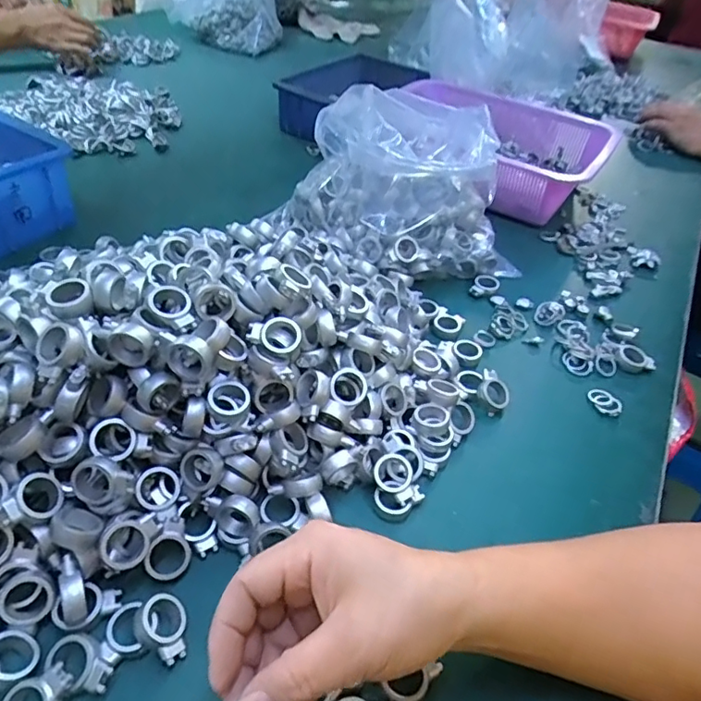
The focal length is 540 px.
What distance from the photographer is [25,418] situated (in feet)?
1.002

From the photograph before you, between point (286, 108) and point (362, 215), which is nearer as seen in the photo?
point (362, 215)

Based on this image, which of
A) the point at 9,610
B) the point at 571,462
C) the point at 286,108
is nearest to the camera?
the point at 9,610

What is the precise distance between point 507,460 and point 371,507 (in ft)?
0.376

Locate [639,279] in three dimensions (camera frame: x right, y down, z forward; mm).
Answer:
(311, -76, 577)

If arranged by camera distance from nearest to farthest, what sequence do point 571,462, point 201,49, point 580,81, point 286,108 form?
point 571,462, point 286,108, point 580,81, point 201,49

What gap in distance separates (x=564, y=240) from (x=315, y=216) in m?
0.293

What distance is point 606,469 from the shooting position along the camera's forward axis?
402mm

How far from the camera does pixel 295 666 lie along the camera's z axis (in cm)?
22.0

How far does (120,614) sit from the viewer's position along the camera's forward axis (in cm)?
29.0

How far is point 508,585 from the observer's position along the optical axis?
0.249 meters

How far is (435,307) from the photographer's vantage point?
1.693ft

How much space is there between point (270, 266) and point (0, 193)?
31.4cm

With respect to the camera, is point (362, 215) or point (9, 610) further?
point (362, 215)

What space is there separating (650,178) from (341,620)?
0.745m

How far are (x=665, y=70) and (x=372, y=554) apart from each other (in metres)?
0.995

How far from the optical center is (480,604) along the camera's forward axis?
24.1cm

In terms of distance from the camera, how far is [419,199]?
0.555 meters

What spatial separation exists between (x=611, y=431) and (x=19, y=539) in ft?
1.359

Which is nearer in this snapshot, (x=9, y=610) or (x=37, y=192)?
(x=9, y=610)

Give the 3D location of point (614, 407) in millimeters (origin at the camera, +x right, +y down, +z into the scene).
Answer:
(216, 46, 439)

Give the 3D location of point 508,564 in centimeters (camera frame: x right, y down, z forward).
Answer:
(7.6, 10.3, 25.9)

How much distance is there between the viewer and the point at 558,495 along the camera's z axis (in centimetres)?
38.5
